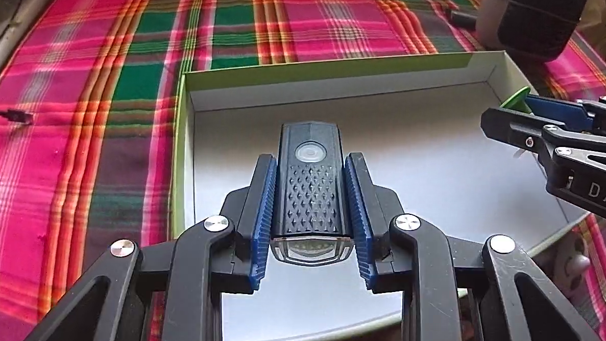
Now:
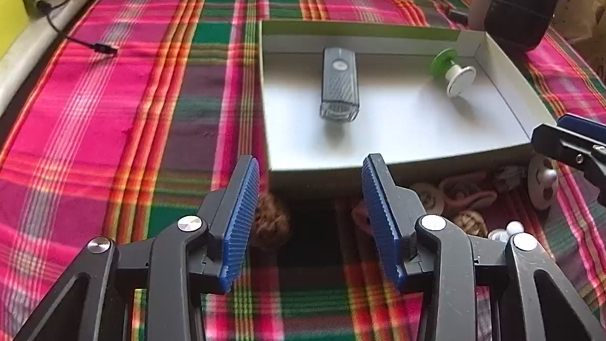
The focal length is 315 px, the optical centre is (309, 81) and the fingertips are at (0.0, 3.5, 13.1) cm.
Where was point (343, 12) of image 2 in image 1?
[313, 31]
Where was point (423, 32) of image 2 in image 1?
[423, 61]
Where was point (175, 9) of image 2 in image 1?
[101, 46]
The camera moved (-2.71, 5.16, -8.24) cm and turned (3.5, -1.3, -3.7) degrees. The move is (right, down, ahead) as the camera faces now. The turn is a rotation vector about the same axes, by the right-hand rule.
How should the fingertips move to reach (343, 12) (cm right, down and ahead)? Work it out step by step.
In image 1: (313, 31)
Lens distortion: small
With the camera's turn undone = (313, 31) rotated by (-3.5, 1.3, 3.7) degrees = (323, 51)
Parallax in y = 51 − 12 = 39 px
Pixels from centre = 51 − 81 = -30 px
Depth = (focal length × move down − pixels from centre × move ahead) / parallax = (315 × 5.16 − (-30) × (-8.24)) / 39 = (1625.4 − 247.2) / 39 = 1378.2 / 39 = 35.3 cm
Right of the camera ≈ 3.9 cm
Down from the camera ≈ -8.0 cm
From the fingertips = (right, down, depth) − fingertips = (3.9, -8.0, 35.3) − (0.0, 3.5, 13.1) = (3.9, -11.5, 22.2) cm
Between the fingers? no
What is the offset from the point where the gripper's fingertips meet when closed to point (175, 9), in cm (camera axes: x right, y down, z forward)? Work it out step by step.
In image 1: (101, 46)
Lens distortion: too large to triangulate
Depth ≈ 31.8 cm
Right of the camera ≈ -14.8 cm
Down from the camera ≈ -8.0 cm
From the fingertips = (right, down, depth) − fingertips = (-14.8, -8.0, 31.8) − (0.0, 3.5, 13.1) = (-14.8, -11.5, 18.7) cm
Between the fingers? no
